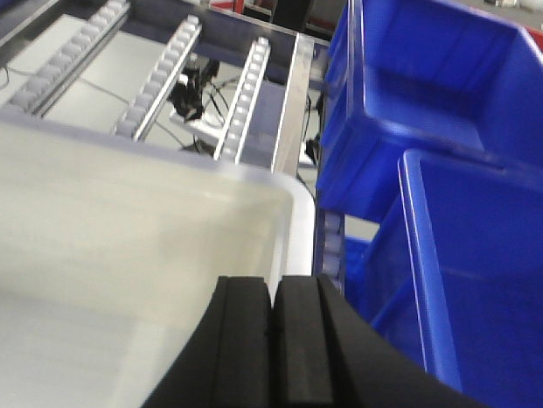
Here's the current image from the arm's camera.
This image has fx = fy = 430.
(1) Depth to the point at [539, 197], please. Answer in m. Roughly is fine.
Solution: about 0.49 meters
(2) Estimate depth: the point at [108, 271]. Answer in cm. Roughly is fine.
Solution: about 38 centimeters
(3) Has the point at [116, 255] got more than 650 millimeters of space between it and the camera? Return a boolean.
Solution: false
